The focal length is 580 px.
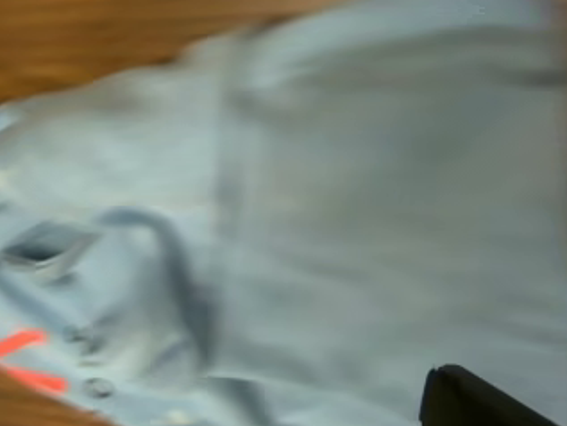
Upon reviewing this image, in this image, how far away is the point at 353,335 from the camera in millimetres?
240

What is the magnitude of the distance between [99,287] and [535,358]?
0.17 m

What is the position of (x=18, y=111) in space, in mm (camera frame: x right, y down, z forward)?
(-113, -43, 233)

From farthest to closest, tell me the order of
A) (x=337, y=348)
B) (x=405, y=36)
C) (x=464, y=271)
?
(x=337, y=348) > (x=464, y=271) > (x=405, y=36)

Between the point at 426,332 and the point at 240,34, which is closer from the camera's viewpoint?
the point at 240,34

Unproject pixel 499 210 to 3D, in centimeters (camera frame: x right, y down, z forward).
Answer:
(7.3, -0.1, 21.0)

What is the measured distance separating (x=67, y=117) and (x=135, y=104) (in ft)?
0.09

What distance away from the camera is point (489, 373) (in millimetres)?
230

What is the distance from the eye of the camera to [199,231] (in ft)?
0.79

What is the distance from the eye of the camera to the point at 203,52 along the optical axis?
21.6 centimetres

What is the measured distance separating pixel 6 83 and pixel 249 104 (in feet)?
0.37

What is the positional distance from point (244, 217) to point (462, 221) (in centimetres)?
8.1

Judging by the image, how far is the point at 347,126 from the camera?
213mm

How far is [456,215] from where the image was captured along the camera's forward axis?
21.4cm

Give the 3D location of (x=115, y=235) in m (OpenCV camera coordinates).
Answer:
(-0.071, 0.009, 0.239)

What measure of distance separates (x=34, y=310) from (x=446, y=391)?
0.22 m

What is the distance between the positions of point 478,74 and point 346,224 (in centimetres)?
7.0

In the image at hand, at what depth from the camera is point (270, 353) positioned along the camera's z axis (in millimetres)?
252

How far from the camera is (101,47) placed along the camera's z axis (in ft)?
0.74

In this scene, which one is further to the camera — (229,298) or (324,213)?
(229,298)

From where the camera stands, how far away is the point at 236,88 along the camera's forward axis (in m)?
0.22

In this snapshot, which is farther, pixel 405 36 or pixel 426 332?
pixel 426 332

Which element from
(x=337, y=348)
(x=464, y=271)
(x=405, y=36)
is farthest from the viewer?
(x=337, y=348)
